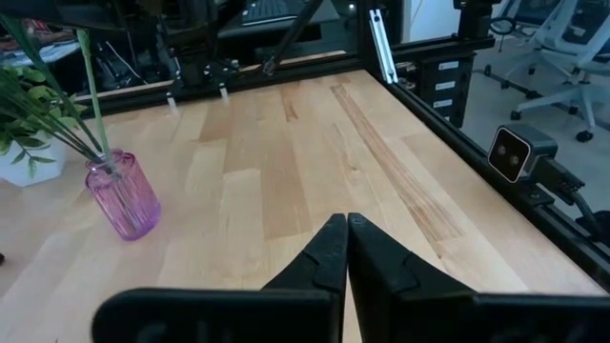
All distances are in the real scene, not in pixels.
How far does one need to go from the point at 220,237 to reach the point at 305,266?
254 millimetres

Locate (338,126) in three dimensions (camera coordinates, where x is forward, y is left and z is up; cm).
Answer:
(46.6, -4.7, 7.3)

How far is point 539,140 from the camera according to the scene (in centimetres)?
27.0

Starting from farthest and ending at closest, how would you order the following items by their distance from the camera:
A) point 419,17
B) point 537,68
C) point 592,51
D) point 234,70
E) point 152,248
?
point 419,17 → point 537,68 → point 592,51 → point 234,70 → point 152,248

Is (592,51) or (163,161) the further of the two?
(592,51)

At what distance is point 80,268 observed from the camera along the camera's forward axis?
0.292m

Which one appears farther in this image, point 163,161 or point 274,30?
point 274,30

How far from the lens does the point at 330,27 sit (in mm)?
903

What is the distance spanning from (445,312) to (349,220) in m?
0.059

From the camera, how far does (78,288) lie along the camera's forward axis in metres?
0.273

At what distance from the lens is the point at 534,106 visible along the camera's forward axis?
2100 millimetres

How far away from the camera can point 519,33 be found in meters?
2.459

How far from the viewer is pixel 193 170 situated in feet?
1.362

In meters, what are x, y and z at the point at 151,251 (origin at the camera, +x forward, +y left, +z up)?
(0.300, 0.153, -0.075)

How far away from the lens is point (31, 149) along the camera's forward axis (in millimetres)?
391

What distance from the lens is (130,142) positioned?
51.2cm

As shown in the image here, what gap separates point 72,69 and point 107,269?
1989mm

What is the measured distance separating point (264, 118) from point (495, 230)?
0.376m

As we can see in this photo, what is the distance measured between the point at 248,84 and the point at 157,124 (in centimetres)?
19.8

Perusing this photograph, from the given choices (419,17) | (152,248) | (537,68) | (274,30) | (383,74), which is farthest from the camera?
(419,17)

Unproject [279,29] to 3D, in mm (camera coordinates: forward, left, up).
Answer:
(880, 81, 417)

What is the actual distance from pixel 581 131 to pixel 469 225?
2.157 meters
